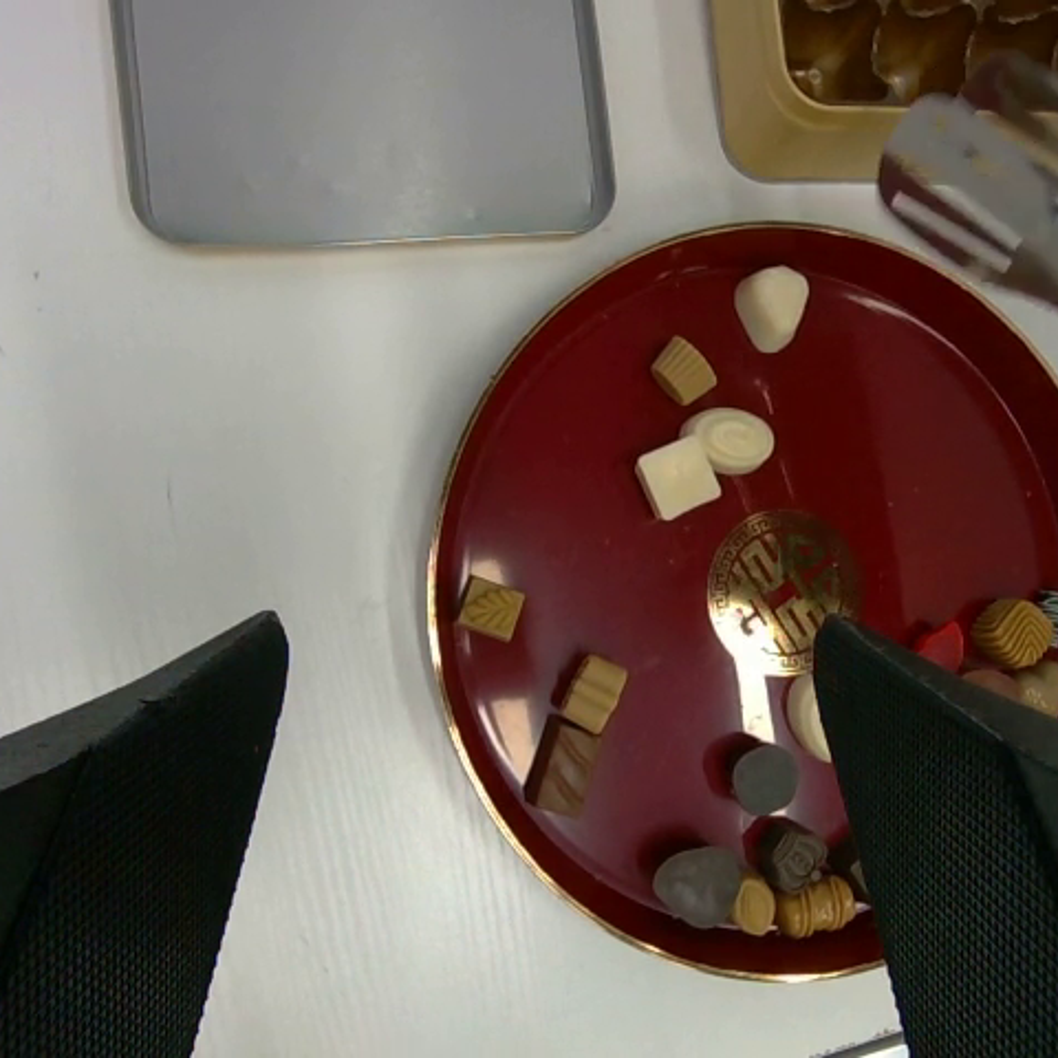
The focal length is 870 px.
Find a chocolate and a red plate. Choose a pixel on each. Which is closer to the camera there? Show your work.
Chocolate: pixel (765, 772), depth ≈ 34.1 cm
Red plate: pixel (935, 463), depth ≈ 38.3 cm
Depths: 34.1 < 38.3
Closer to the camera: chocolate
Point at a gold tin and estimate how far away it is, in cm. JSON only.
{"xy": [783, 133], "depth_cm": 34.3}
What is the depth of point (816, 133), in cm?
33.9
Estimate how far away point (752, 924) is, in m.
0.34
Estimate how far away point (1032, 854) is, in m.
0.08
